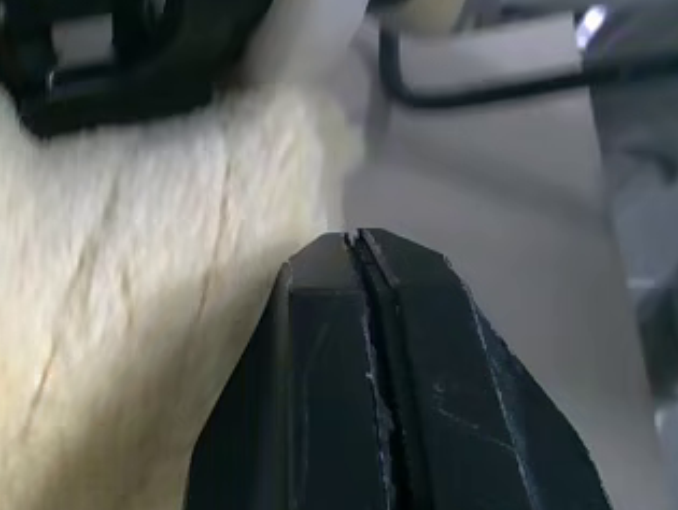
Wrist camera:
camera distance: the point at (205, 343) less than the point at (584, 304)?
yes

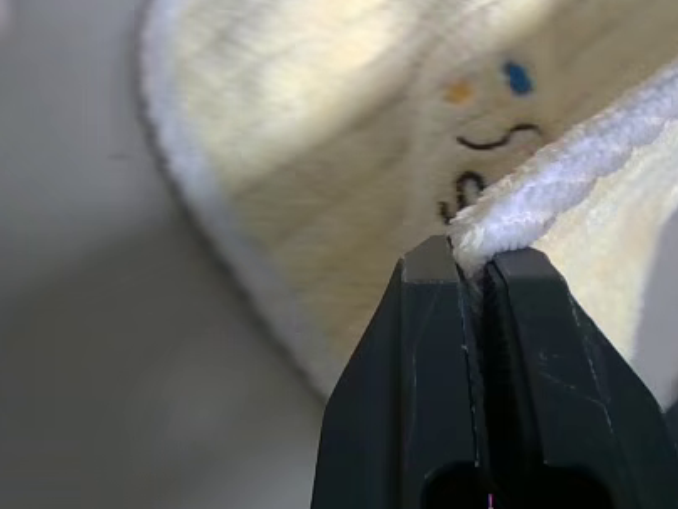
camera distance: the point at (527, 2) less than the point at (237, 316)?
no

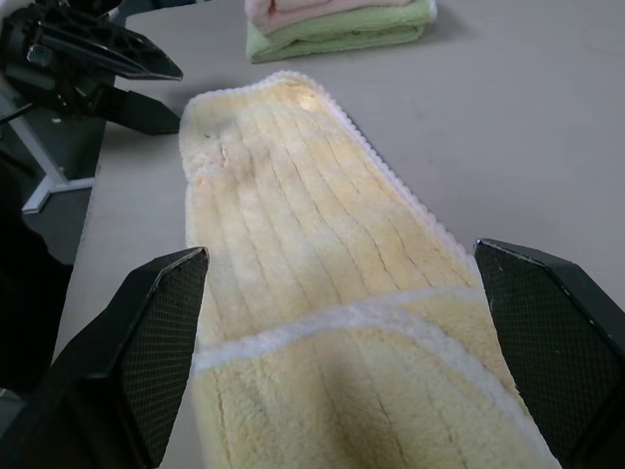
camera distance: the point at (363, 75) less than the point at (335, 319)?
no

